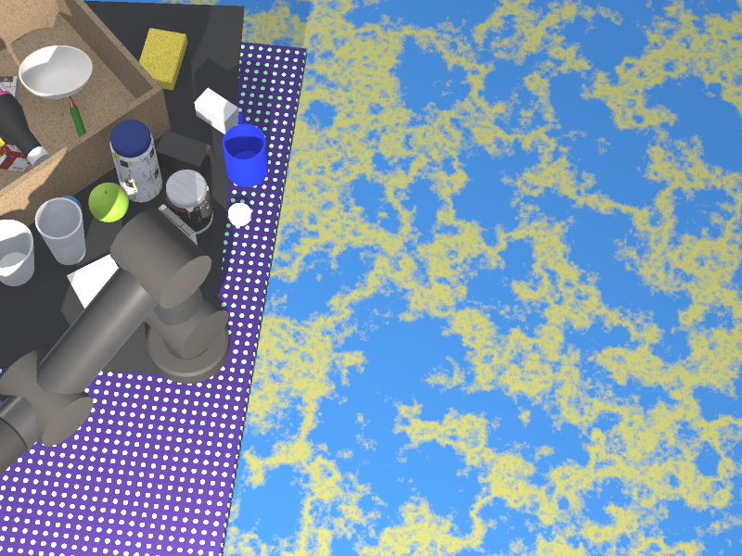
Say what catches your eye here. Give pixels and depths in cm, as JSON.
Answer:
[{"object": "block", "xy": [216, 110], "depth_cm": 275.3}, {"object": "mug", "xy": [245, 154], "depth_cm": 276.1}]

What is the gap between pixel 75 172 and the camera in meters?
2.687

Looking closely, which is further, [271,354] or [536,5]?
[536,5]

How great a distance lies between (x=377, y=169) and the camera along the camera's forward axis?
352.5 cm

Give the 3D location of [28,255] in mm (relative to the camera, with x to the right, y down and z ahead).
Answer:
(-503, -33, 2596)

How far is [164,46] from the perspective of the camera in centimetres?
281.7

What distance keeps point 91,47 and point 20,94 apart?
13.7 cm

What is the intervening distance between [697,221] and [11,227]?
1446 mm

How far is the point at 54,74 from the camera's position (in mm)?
2821

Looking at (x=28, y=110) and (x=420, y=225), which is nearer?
(x=28, y=110)

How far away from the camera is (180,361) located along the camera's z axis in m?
2.572

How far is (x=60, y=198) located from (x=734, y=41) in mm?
1643

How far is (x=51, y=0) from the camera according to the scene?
2837mm

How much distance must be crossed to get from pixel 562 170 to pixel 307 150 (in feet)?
1.678

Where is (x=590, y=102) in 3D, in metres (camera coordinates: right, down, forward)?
(0.446, -0.357, 3.593)

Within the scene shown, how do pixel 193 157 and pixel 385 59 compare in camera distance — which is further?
pixel 385 59

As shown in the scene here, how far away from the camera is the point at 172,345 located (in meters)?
2.480

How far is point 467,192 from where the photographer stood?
3502mm
